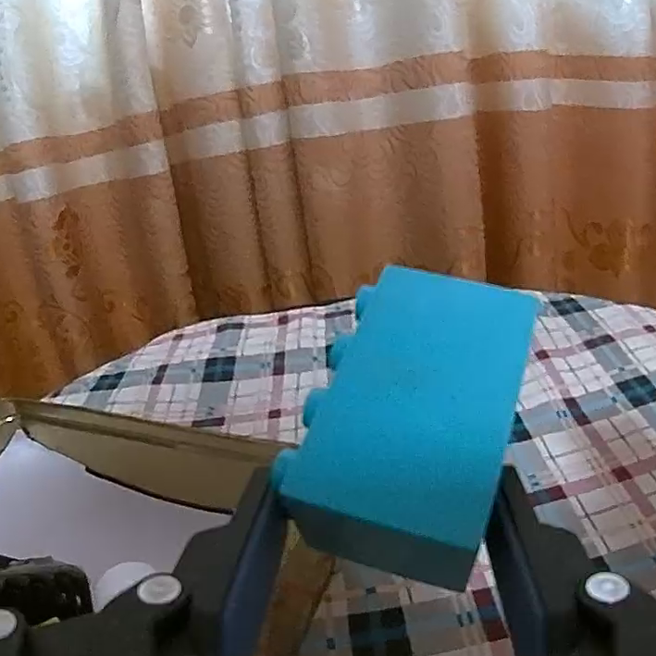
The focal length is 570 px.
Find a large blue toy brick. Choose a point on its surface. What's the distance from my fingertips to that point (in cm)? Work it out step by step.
Where the fingertips would meet: pixel (382, 486), depth ≈ 13.1 cm
Large blue toy brick: pixel (391, 480), depth ≈ 10.0 cm
Forward = object depth − fingertip depth = 10.0 − 13.1 = -3.1 cm
Right of the fingertips ≈ 0.2 cm
Down from the fingertips ≈ -0.9 cm
Total distance = √(forward² + right² + down²) = √((-3.1)² + 0.2² + (-0.9)²) = 3.2 cm
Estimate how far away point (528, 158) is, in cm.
57.5
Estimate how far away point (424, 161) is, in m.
0.542
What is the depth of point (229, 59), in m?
0.504
